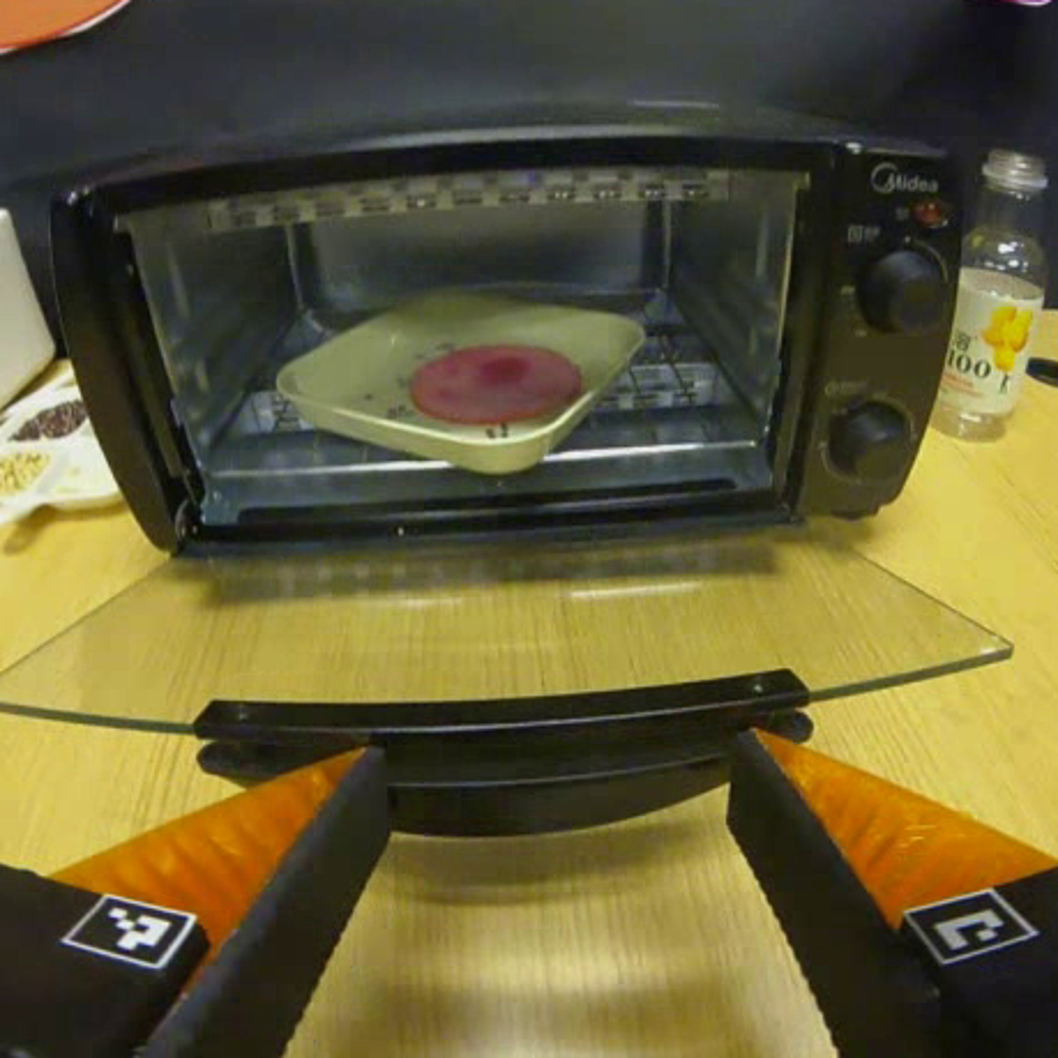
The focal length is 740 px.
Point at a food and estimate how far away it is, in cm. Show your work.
Position in the image: (494, 381)
Edge pixels: (411, 383), (582, 383)
Apparent size = 582 - 411 = 171 px
True size: about 7.7 cm
Distance from the camera = focal length * true size / apparent size = 740 * 7.7 / 171 = 33.3 cm
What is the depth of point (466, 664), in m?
0.26
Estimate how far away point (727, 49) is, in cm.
52.5
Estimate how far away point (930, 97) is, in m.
0.55
